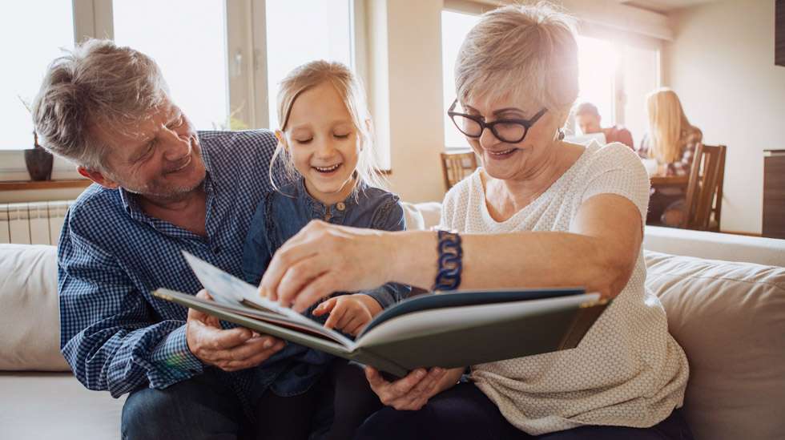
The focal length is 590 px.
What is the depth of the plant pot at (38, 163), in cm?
316.4
